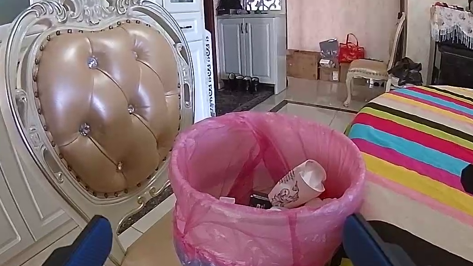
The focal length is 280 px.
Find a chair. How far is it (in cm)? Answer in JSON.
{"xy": [102, 112], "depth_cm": 51.6}
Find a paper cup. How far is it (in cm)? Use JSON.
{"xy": [298, 182], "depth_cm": 36.3}
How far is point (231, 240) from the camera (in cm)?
25.7
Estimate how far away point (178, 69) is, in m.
0.752
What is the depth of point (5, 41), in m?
0.337
